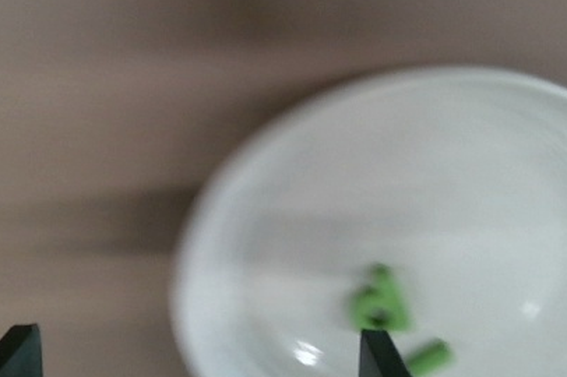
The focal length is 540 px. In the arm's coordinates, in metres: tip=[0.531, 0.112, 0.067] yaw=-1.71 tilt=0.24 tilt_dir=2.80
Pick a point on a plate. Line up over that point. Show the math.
Plate: pixel (521, 217)
Spot straight below the gripper: (219, 242)
Gap right in the picture ≈ 0.124 m
Gap up in the picture ≈ 0.007 m
Picture right, in the arm's axes = (cos(yaw), sin(yaw)) = (cos(-1.71), sin(-1.71)) = (-0.139, -0.990)
Picture up, in the arm's axes = (-sin(yaw), cos(yaw)) = (0.990, -0.139)
Move = gap right * picture right + gap up * picture up = 0.124 * (-0.139, -0.990) + 0.007 * (0.990, -0.139) = (-0.010, -0.124) m
New position = tip + move = (0.531, 0.112) + (-0.010, -0.124) = (0.521, -0.012) m
Distance to move = sqrt((-0.010)^2 + (-0.124)^2) = 0.124 m
Lined up already (within 0.02 m)? 0.124 >= 0.02, so no
